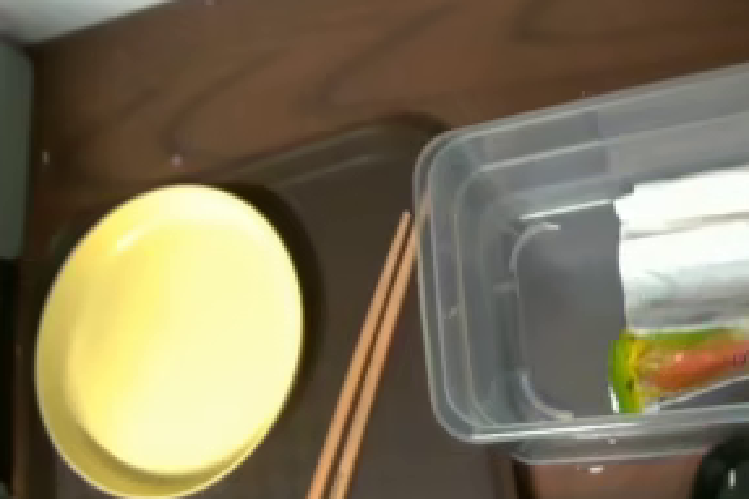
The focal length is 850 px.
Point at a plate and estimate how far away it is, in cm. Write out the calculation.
Pixel: (173, 309)
Opposite edges: (168, 189), (168, 497)
Span in the image = 497 - 189 = 308 px
Real span ≈ 18.6 cm
Depth = focal length · real span / span in the image = 850 · 18.6 / 308 = 51.3 cm
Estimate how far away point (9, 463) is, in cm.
53.6
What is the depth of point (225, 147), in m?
0.54
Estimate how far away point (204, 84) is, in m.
0.56
